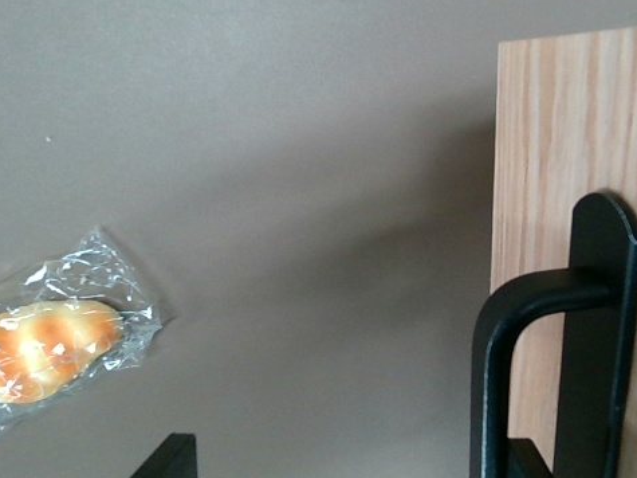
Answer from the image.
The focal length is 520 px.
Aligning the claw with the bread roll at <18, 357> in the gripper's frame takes 8.6 inches left and 1.6 inches down.
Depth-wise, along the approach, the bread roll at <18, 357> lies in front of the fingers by 6.3 inches.
